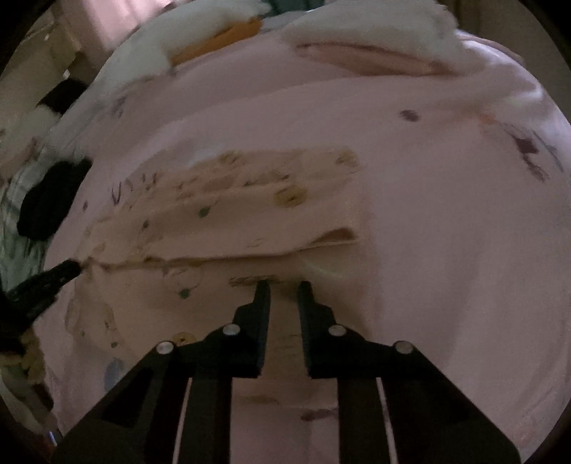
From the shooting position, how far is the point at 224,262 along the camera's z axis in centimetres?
15.3

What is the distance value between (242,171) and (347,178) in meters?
0.096

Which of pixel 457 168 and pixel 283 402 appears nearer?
pixel 283 402

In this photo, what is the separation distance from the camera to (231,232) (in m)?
0.165

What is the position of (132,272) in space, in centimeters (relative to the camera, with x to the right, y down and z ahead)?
(-14.9, 3.8, 17.3)

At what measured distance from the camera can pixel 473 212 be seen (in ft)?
0.408

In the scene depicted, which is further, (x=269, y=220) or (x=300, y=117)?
(x=300, y=117)

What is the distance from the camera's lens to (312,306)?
0.325 feet

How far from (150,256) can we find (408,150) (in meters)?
0.256

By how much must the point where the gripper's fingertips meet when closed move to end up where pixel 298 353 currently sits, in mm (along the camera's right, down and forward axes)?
(6, 33, -14)

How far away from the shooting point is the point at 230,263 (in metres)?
0.152

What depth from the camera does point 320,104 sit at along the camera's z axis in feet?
0.720

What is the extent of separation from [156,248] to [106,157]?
0.444 m

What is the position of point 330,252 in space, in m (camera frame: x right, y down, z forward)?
(0.028, 0.012, 0.140)

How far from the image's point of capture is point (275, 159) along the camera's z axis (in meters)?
0.195

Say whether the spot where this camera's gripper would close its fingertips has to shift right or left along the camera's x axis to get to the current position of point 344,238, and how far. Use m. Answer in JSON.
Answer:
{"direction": "right", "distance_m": 0.037}

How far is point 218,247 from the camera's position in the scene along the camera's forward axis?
0.524ft

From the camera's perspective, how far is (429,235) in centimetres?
12.8

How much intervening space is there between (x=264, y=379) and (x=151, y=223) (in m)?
0.181

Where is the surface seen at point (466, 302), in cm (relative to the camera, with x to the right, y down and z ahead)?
(11.4, 4.4, 10.0)

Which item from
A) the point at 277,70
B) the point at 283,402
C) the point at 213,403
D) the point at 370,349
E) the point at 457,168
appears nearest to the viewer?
the point at 213,403

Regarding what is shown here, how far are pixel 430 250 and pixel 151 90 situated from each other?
587 mm

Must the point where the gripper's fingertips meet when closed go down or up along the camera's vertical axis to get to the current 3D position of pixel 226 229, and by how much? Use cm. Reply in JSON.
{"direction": "up", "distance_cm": 4.0}

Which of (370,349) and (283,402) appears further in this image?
(283,402)

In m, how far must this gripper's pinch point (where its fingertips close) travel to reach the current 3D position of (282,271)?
0.017

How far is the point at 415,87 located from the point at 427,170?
0.143 m

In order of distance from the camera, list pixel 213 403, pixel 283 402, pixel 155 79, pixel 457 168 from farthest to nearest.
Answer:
1. pixel 155 79
2. pixel 457 168
3. pixel 283 402
4. pixel 213 403
